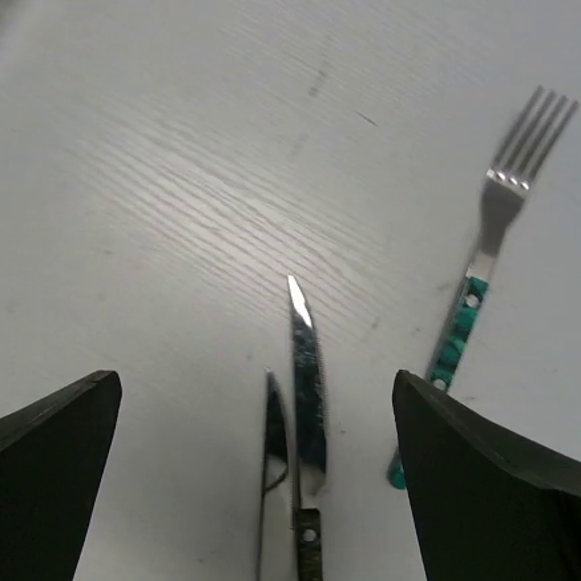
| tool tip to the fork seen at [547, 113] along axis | 18.8 cm |
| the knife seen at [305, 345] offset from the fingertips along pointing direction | 8.5 cm |
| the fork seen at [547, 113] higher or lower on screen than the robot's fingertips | higher |
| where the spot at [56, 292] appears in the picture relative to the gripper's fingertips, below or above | above |
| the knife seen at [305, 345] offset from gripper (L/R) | 2.1 cm to the right |
